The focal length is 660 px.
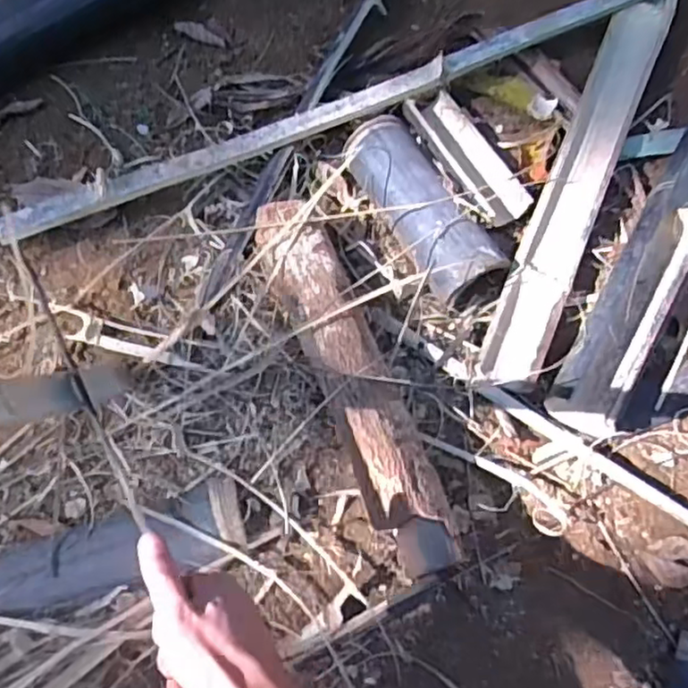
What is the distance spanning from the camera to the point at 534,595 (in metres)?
0.664

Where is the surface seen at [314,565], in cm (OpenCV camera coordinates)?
(-2.9, 22.0, 65.9)

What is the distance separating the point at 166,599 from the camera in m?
0.432

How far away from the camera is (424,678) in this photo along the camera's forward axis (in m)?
0.625

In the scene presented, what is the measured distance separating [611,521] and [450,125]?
0.509m

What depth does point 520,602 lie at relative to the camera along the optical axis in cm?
66.1

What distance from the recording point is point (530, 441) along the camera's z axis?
71.7cm

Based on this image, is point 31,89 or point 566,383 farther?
point 31,89

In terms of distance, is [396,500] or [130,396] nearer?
[396,500]

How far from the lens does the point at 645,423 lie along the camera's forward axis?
717 mm

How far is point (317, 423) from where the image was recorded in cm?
71.9

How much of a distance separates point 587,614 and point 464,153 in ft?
1.773

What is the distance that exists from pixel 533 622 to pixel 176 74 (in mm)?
822

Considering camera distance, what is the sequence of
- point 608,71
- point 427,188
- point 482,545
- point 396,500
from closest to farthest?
point 396,500 → point 482,545 → point 427,188 → point 608,71

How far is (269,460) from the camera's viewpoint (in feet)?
2.252

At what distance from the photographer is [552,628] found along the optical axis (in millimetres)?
652

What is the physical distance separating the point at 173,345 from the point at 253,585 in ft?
0.869

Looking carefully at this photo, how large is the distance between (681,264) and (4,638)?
797mm

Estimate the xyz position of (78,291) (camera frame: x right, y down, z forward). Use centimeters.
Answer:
(-31.1, -6.1, 77.7)

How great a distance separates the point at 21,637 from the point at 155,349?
0.304 m

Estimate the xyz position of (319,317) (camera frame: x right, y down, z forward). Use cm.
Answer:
(-2.6, -2.8, 70.0)

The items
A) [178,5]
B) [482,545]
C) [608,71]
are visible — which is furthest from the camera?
[178,5]

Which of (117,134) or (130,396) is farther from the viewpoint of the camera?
(117,134)
